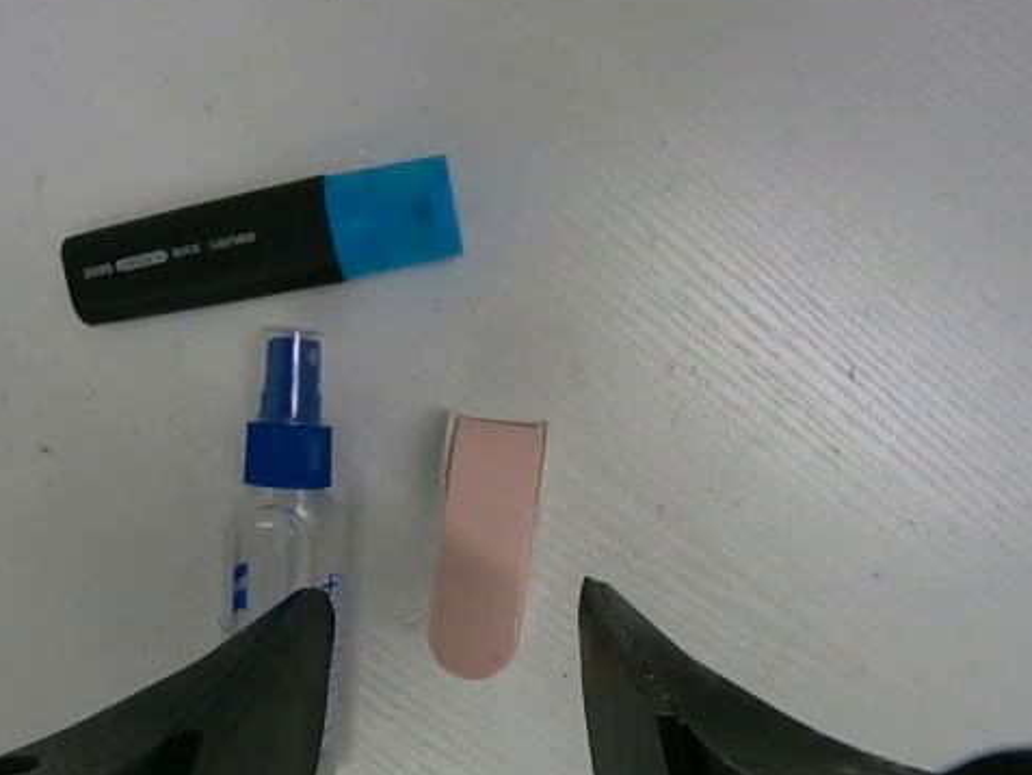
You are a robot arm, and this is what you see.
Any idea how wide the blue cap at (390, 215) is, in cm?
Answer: 3.2 cm
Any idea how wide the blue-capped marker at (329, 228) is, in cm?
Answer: 2.6 cm
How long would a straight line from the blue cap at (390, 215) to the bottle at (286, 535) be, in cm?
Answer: 8.6 cm
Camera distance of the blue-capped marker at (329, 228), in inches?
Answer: 8.5 in
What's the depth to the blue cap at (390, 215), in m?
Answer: 0.215 m
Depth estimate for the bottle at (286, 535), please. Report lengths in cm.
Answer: 22.1 cm
